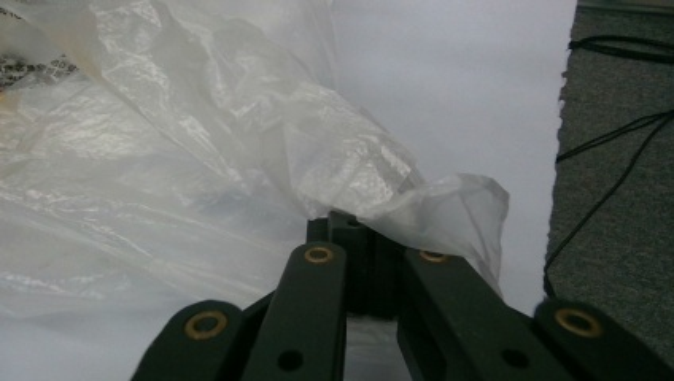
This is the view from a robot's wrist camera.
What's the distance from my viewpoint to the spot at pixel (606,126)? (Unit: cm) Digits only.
86.6
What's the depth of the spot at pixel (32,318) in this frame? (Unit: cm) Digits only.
10.3
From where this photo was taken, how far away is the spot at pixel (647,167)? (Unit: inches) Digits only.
32.0
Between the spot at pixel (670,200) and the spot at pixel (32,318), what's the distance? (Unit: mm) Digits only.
1084
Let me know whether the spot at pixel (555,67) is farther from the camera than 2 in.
yes
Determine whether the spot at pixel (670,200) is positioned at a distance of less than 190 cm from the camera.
yes
